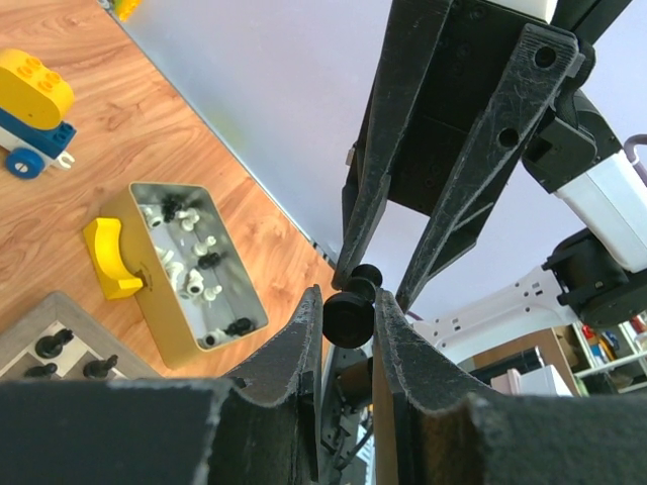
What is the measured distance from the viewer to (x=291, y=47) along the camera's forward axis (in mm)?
703

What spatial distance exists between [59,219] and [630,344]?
478.2 centimetres

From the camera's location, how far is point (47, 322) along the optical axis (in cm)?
35.1

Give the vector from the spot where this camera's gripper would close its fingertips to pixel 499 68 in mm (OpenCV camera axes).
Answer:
(64, -91, 27)

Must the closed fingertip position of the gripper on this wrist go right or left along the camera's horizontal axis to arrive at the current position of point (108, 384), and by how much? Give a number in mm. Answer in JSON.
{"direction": "left", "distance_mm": 27}

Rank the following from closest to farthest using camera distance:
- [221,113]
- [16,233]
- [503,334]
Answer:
1. [16,233]
2. [503,334]
3. [221,113]

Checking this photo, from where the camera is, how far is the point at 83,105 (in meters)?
0.524

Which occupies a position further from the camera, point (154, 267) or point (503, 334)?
point (503, 334)

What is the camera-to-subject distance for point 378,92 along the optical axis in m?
0.176

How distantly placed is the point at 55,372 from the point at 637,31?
0.792 m

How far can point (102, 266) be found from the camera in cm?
43.1

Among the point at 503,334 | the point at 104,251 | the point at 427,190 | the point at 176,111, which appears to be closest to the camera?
the point at 427,190

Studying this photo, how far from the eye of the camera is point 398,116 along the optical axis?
0.174 meters

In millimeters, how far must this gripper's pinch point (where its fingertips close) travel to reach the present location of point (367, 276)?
20

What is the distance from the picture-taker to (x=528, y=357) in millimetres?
873

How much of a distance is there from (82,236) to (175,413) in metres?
0.464

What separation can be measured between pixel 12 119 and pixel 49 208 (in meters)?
0.082

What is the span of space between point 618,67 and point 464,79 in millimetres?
595

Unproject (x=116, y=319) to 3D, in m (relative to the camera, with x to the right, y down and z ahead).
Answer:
(-0.194, 0.073, 0.426)

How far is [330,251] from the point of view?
889 mm

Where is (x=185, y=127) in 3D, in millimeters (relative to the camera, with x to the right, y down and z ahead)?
(-201, -169, 660)

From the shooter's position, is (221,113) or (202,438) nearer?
(202,438)

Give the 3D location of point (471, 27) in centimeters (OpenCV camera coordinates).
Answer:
(6.0, -8.6, 17.1)

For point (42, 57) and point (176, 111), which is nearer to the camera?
point (42, 57)

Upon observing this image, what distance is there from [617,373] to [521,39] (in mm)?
4811

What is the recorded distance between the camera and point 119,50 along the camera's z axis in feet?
2.056

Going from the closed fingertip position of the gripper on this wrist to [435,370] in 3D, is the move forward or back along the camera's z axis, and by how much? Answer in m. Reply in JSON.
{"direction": "back", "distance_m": 0.069}
